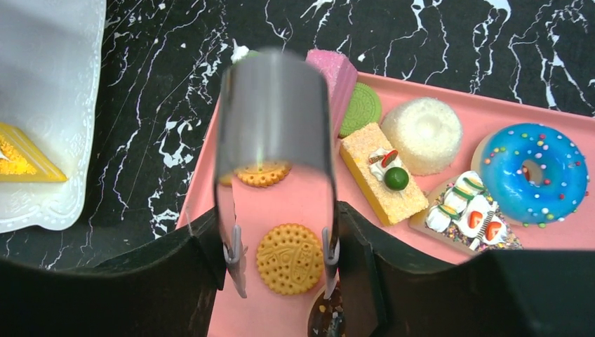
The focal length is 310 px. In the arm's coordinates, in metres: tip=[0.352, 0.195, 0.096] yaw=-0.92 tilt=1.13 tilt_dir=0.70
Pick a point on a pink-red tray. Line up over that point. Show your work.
Pink-red tray: pixel (265, 315)
Where the gripper would land: (298, 221)
Error right in the image ≈ -0.023 m
Error up in the image ≈ -0.065 m
Image right, in the arm's axes = (cos(yaw), sin(yaw)) = (cos(-0.92), sin(-0.92)) = (0.606, -0.796)
Image up, in the arm's axes = (-sin(yaw), cos(yaw)) = (0.796, 0.606)
Move = error right × image right + error up × image up = -0.023 × (0.606, -0.796) + (-0.065) × (0.796, 0.606) = (-0.066, -0.021) m
New position = tip + move = (0.352, 0.195) + (-0.066, -0.021) = (0.286, 0.174) m
Length of the move = √((-0.066)² + (-0.021)²) = 0.069 m
Already lined up (within 0.02 m)? 0.069 ≥ 0.02, so no
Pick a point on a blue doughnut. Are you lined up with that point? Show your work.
Blue doughnut: pixel (539, 203)
Where the gripper would land: (298, 221)
Error right in the image ≈ 0.151 m
Error up in the image ≈ 0.004 m
Image right, in the arm's axes = (cos(yaw), sin(yaw)) = (cos(-0.92), sin(-0.92)) = (0.606, -0.796)
Image up, in the arm's axes = (-sin(yaw), cos(yaw)) = (0.796, 0.606)
Move = error right × image right + error up × image up = 0.151 × (0.606, -0.796) + 0.004 × (0.796, 0.606) = (0.095, -0.118) m
New position = tip + move = (0.352, 0.195) + (0.095, -0.118) = (0.447, 0.077) m
Length of the move = √(0.095² + (-0.118)²) = 0.151 m
Lined up (within 0.02 m)? 0.151 ≥ 0.02, so no
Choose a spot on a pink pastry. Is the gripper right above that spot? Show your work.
Pink pastry: pixel (333, 63)
Where the gripper would land: (298, 221)
Error right in the image ≈ 0.030 m
Error up in the image ≈ 0.094 m
Image right, in the arm's axes = (cos(yaw), sin(yaw)) = (cos(-0.92), sin(-0.92)) = (0.606, -0.796)
Image up, in the arm's axes = (-sin(yaw), cos(yaw)) = (0.796, 0.606)
Move = error right × image right + error up × image up = 0.030 × (0.606, -0.796) + 0.094 × (0.796, 0.606) = (0.093, 0.033) m
New position = tip + move = (0.352, 0.195) + (0.093, 0.033) = (0.445, 0.228) m
Length of the move = √(0.093² + 0.033²) = 0.099 m
Lined up (within 0.02 m)? 0.099 ≥ 0.02, so no
